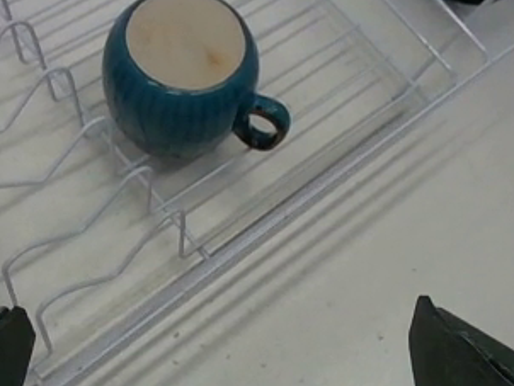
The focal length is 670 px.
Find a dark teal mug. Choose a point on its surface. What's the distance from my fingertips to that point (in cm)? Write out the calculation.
Where the fingertips would meet: pixel (212, 341), depth ≈ 14.8 cm
Dark teal mug: pixel (179, 56), depth ≈ 33.7 cm
Forward = object depth - fingertip depth = 33.7 - 14.8 = 18.9 cm
Right of the fingertips ≈ -2.7 cm
Down from the fingertips ≈ -11.3 cm
Straight-line distance = sqrt(forward^2 + right^2 + down^2) = sqrt(18.9^2 + (-2.7)^2 + (-11.3)^2) = 22.2 cm
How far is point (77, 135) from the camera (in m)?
0.402
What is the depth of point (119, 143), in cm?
41.0
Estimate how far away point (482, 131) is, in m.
0.469
